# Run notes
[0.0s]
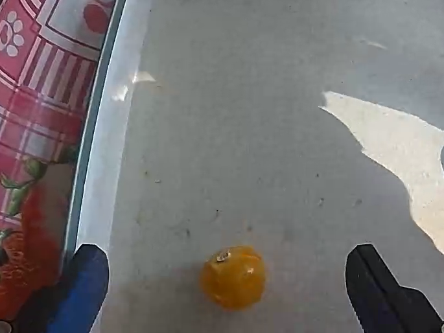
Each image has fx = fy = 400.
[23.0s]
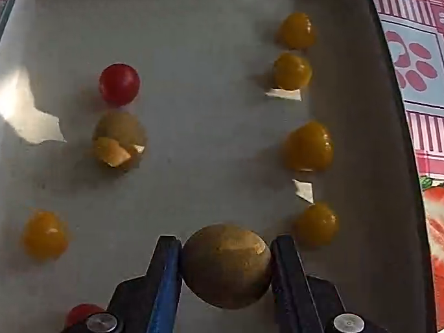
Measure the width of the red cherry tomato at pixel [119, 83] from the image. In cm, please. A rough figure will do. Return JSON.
{"answer_cm": 2}
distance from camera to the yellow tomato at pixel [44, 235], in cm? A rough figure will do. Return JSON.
{"answer_cm": 16}
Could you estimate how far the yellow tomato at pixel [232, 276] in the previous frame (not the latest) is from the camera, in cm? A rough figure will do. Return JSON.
{"answer_cm": 12}
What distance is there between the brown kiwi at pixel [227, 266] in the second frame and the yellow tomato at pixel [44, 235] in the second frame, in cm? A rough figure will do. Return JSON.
{"answer_cm": 10}
